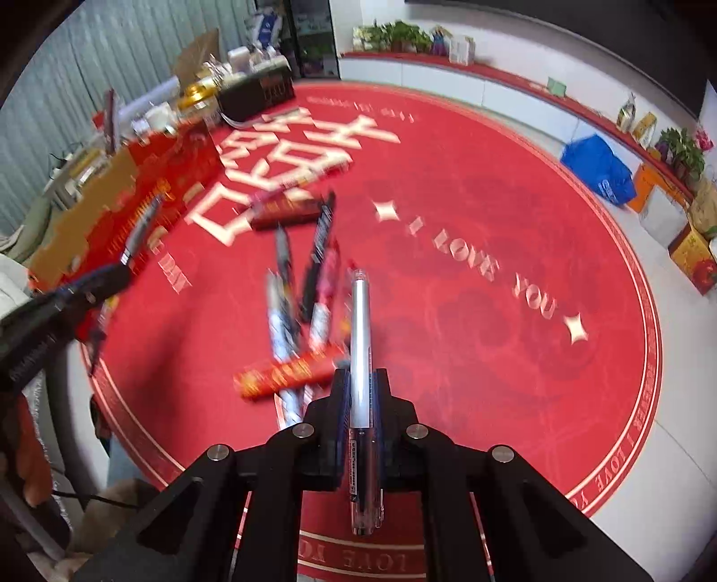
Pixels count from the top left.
[request] Please report the distance between the lens and the spot at (x=235, y=199). (in m) Roughly is fine. Answer in a sentence.
[reply] I'd say 0.28 m.
[request] How far away from the viewer does the silver pen near (x=360, y=340) sit (m)? Roughly is fine. Tell me briefly.
[reply] Looks like 0.13 m.
[request] Tell me the distance between the camera and the spot at (x=543, y=357). (in m) Roughly is fine. Tell me briefly.
[reply] Looks like 0.16 m.
[request] In the actual world, the silver pen near (x=360, y=340) is how far from the spot at (x=543, y=357) (m)? Roughly is fine. Tell me briefly.
[reply] Around 0.14 m.
[request] What's the 3D distance the spot at (x=507, y=120) to the spot at (x=153, y=189) (m)? Roughly is fine. Tell me briefly.
[reply] Around 1.66 m.
[request] What's the 3D distance the spot at (x=235, y=199) to the spot at (x=456, y=129) (m)? Roughly is fine. Answer in a sentence.
[reply] I'd say 0.32 m.
